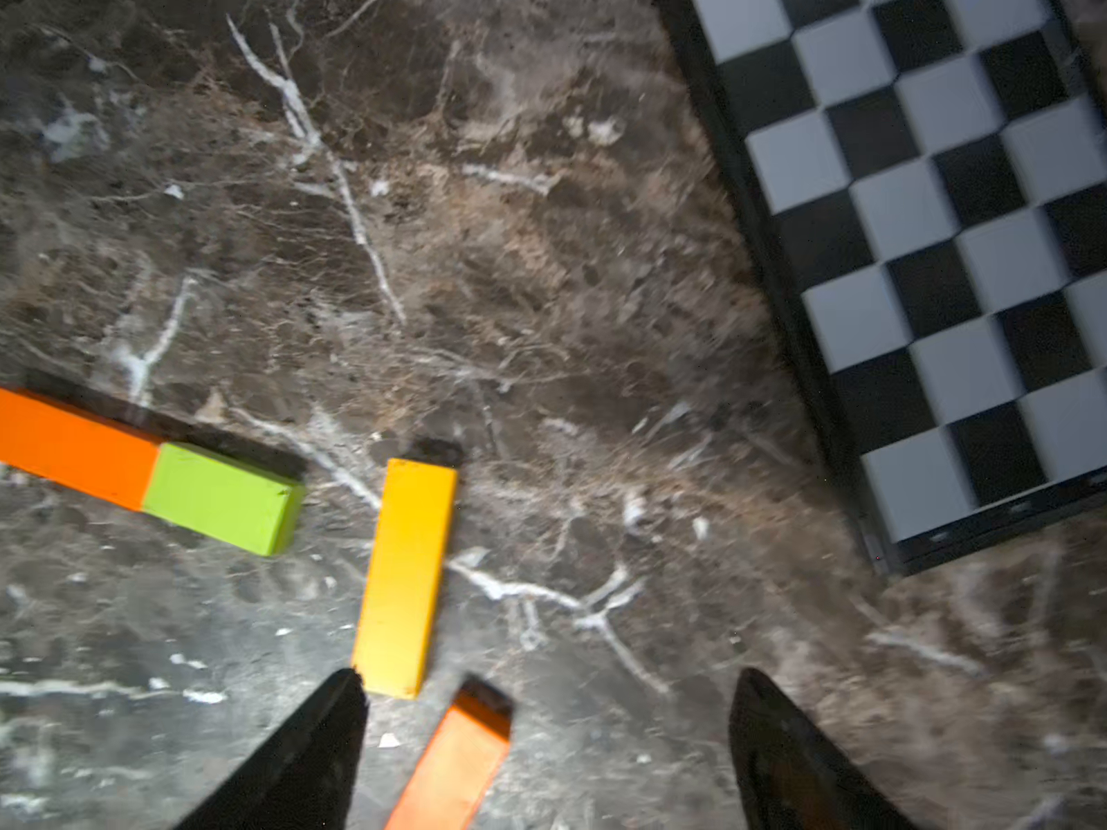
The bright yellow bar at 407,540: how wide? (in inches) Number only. 1.2
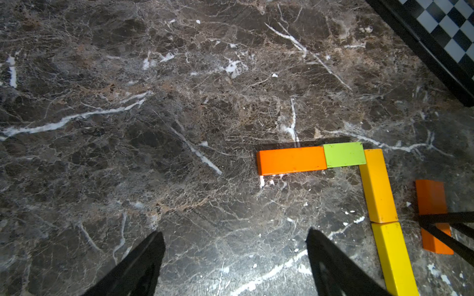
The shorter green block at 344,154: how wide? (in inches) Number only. 1.1
